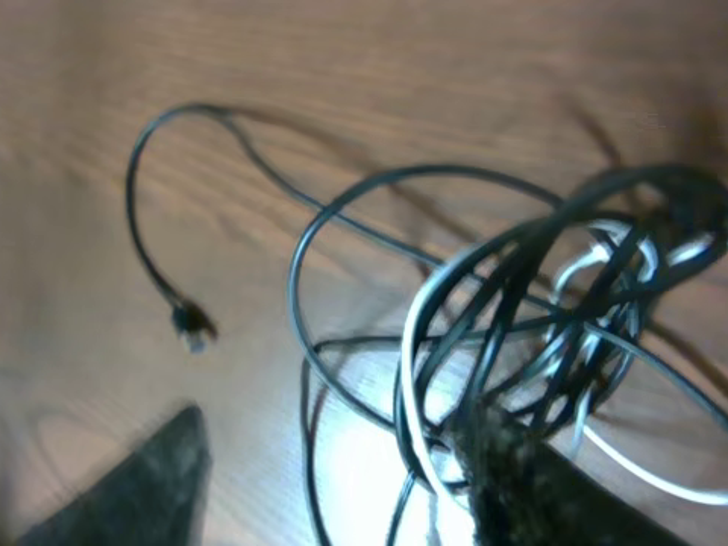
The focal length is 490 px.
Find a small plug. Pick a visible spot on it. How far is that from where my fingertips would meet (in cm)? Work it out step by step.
Where the fingertips would meet: pixel (323, 451), depth ≈ 9.5 cm
Small plug: pixel (193, 323), depth ≈ 33.0 cm
Ahead = object depth - fingertip depth = 33.0 - 9.5 = 23.5 cm
Right of the fingertips ≈ -8.8 cm
Down from the fingertips ≈ 0.1 cm
Total distance = √(ahead² + right² + down²) = √(23.5² + (-8.8)² + 0.1²) = 25.1 cm
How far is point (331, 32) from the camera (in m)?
0.273
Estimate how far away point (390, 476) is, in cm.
26.4
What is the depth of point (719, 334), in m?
0.191
